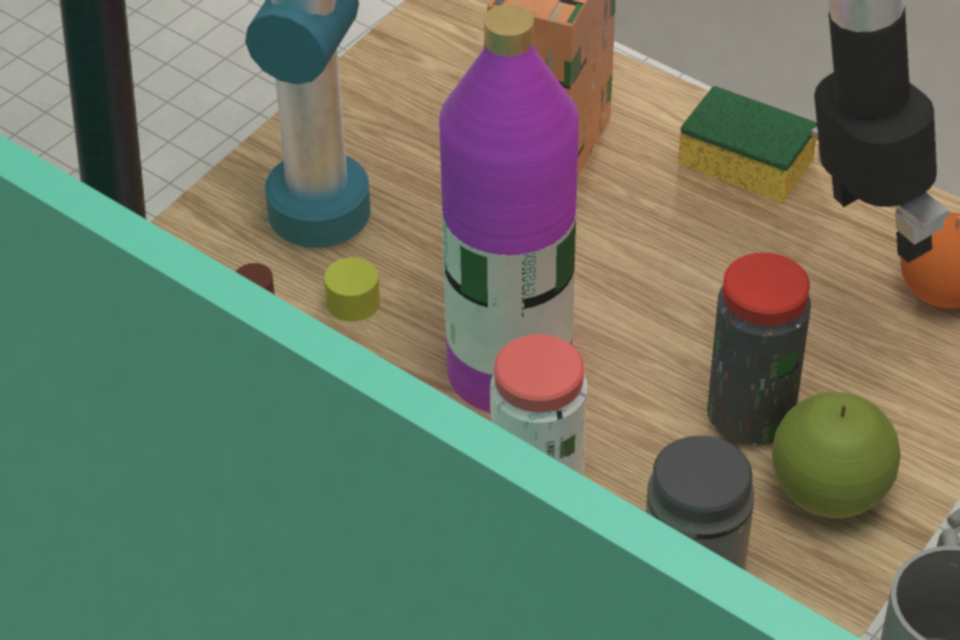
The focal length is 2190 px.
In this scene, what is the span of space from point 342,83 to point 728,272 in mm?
464

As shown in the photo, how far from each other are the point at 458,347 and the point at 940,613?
0.366 meters

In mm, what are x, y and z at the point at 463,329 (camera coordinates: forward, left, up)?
(1472, 11, -6)

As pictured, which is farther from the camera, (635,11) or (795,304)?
(635,11)

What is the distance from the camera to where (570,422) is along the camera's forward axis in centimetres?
140.1

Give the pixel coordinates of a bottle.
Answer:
(506, 203)

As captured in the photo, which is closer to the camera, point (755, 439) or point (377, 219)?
point (755, 439)

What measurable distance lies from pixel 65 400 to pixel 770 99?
1.817m

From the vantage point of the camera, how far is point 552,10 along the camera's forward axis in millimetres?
1561

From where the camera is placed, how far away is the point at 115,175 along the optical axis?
1.410 meters

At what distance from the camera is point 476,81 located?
1341 millimetres

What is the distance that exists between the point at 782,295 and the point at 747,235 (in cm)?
23.5

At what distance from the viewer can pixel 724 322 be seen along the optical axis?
4.669ft

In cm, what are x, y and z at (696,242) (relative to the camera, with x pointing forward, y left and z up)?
(163.1, -16.1, 5.8)

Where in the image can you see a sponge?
(747, 143)

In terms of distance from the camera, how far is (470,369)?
1495 mm

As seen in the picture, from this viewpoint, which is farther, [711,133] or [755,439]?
[711,133]

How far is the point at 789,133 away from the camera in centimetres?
165.6

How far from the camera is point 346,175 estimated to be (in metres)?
1.627
